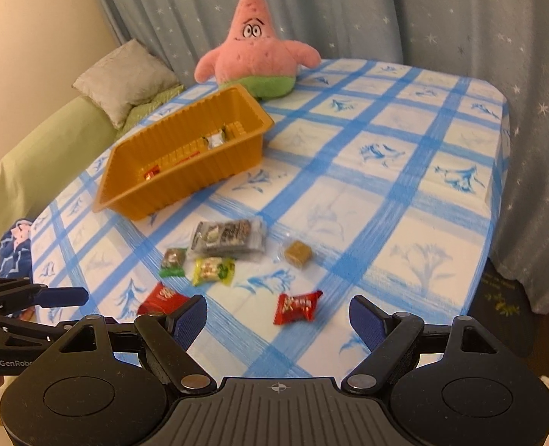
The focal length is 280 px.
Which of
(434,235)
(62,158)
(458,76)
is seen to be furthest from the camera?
(62,158)

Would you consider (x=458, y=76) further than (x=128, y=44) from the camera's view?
No

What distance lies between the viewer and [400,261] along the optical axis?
0.780 ft

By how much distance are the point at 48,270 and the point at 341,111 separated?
0.586 metres

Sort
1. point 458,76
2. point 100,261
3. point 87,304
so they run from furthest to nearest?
point 458,76, point 100,261, point 87,304

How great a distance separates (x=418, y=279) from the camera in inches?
8.68

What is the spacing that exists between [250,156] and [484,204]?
0.299 metres

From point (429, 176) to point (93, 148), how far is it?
147.9 centimetres

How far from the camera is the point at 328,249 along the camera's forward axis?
0.271 metres

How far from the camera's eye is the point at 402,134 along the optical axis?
36.2 cm

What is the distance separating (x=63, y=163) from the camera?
1115 millimetres

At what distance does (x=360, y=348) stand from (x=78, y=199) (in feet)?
2.016

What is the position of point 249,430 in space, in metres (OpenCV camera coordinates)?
(-0.005, 0.038, 0.042)

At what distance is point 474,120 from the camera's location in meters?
0.346

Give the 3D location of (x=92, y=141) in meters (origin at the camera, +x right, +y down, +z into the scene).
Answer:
(-0.934, -0.423, 1.194)

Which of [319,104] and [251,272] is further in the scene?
[319,104]

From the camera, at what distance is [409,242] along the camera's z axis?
248 millimetres

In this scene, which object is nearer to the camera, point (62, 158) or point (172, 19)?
point (172, 19)

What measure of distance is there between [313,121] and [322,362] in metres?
0.367

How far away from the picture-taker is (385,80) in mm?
506

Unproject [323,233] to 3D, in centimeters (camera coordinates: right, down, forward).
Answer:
(5.0, 1.1, 28.5)

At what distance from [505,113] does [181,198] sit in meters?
0.594

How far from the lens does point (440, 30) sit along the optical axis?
477 mm
